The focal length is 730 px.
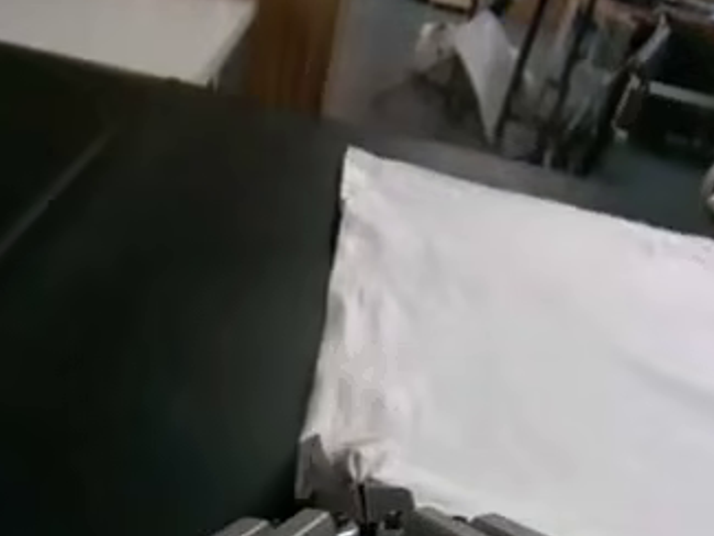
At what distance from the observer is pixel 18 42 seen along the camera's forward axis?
0.686 meters

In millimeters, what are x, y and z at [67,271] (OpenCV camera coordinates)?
(-157, 2, 385)

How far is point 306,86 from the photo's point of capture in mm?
1159

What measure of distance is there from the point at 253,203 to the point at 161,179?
0.218 ft

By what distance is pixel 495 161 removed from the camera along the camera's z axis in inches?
26.92

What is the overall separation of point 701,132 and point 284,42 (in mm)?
3426

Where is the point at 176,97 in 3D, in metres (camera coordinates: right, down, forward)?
(-0.158, -0.148, 0.640)

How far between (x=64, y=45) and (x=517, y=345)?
0.551 m

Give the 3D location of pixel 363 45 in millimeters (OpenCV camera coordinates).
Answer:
(35, -1302, 4360)

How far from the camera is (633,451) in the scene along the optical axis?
0.331 metres

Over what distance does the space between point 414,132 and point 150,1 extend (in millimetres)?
2381

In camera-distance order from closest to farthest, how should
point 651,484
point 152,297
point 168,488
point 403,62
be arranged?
point 168,488 → point 651,484 → point 152,297 → point 403,62

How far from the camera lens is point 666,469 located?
32.4 cm

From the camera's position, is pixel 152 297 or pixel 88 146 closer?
pixel 152 297

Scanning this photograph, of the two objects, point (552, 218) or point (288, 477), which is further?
point (552, 218)

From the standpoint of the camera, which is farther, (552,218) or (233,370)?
(552,218)

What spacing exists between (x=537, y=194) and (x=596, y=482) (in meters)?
0.370

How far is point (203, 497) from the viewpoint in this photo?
0.903ft

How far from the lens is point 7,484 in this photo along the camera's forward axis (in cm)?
25.9

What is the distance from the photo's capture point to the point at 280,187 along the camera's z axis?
53.5 cm

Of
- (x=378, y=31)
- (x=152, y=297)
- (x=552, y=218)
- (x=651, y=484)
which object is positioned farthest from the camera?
(x=378, y=31)

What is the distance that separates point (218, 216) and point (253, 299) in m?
0.094

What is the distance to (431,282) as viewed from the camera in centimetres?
44.6
